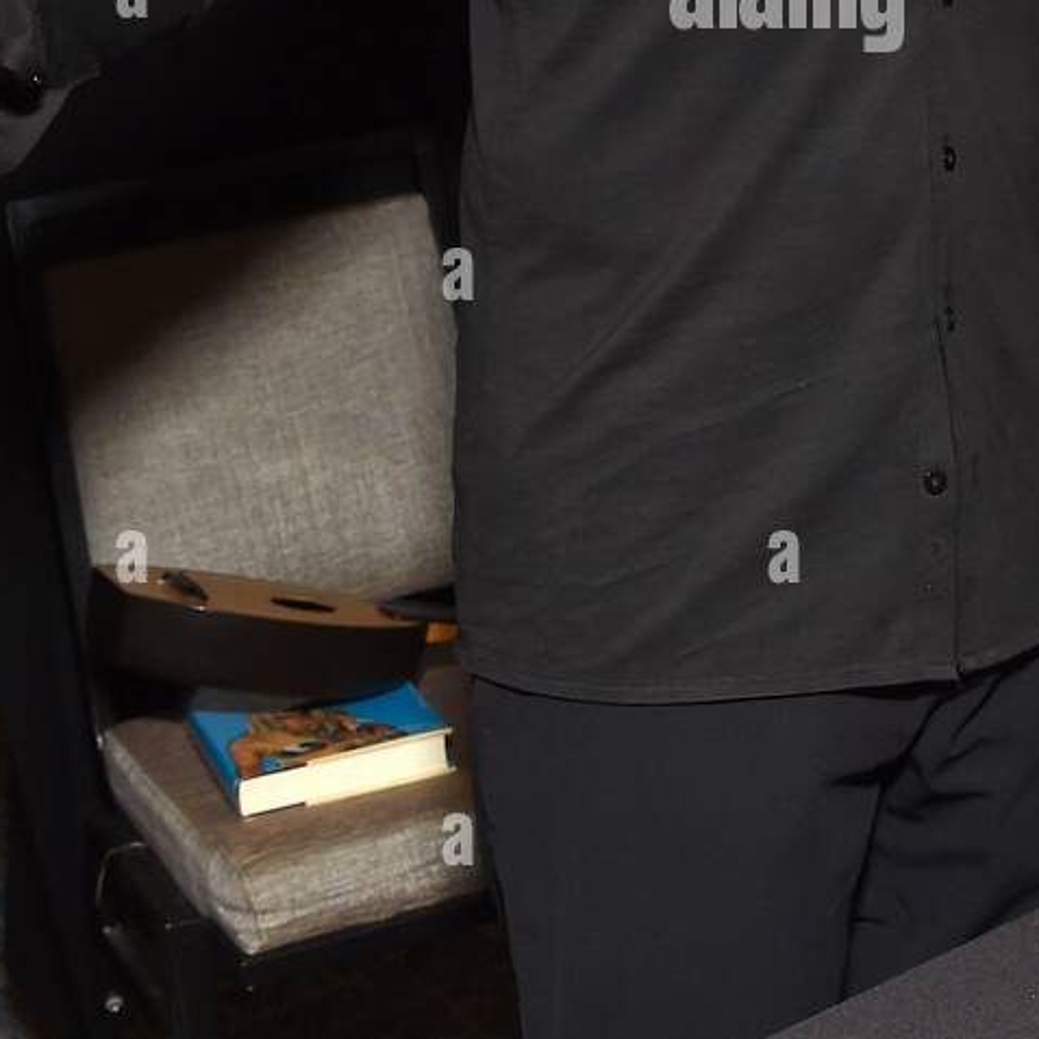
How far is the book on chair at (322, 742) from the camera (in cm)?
240.4
